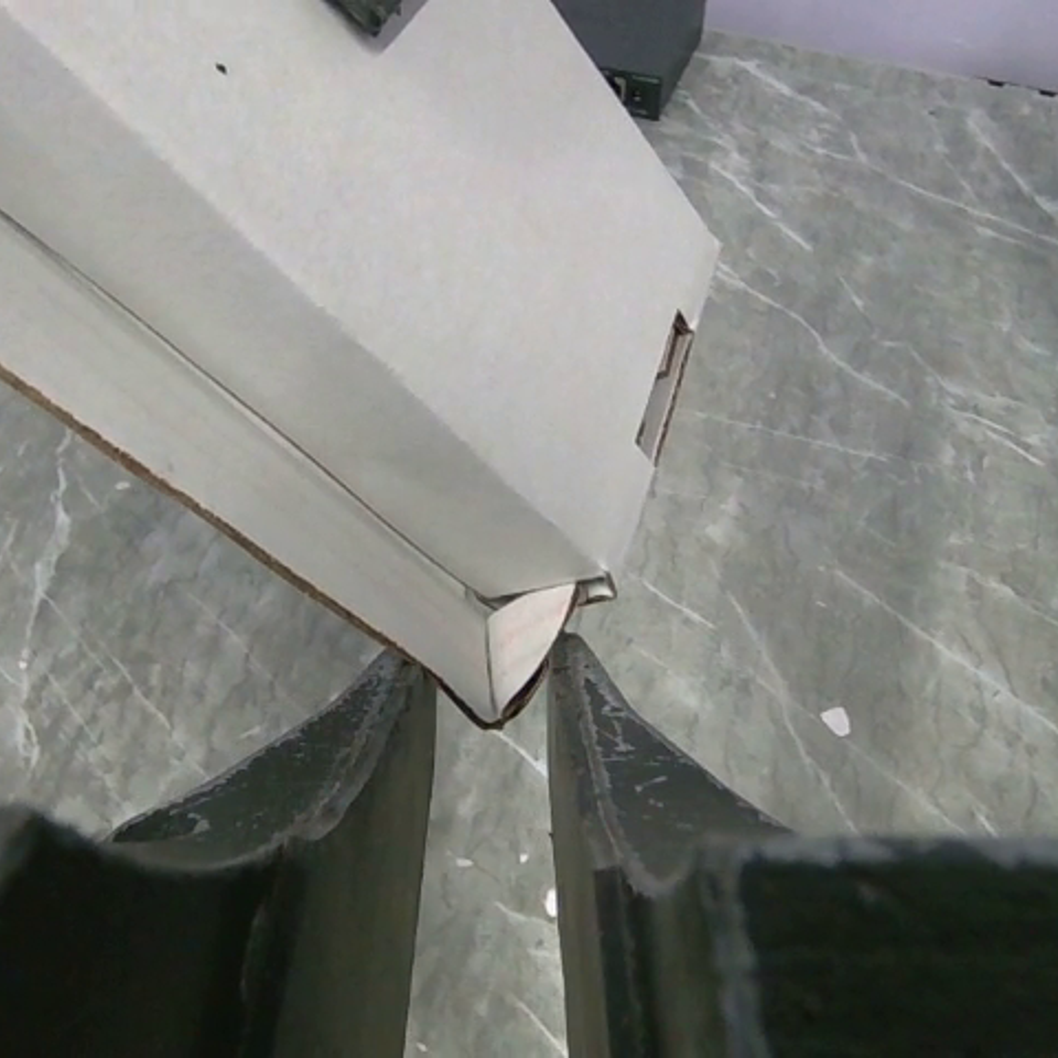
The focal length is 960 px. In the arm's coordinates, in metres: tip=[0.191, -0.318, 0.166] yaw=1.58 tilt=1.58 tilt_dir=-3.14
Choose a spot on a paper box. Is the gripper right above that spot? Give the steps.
Paper box: at (325, 252)
Spot straight below the gripper: (494, 646)
Error right in the image: about -0.017 m
Error up in the image: about 0.014 m
Image right, in the arm's axes = (cos(yaw), sin(yaw)) = (cos(1.58), sin(1.58)) = (-0.009, 1.000)
Image up, in the arm's axes = (-sin(yaw), cos(yaw)) = (-1.000, -0.009)
Move = error right * image right + error up * image up = -0.017 * (-0.009, 1.000) + 0.014 * (-1.000, -0.009) = (-0.014, -0.017) m
Target = tip + move = (0.191, -0.318) + (-0.014, -0.017) = (0.177, -0.335) m
Length of the move = sqrt((-0.014)^2 + (-0.017)^2) = 0.022 m
Lined up (within 0.02 m)? 0.022 >= 0.02, so no
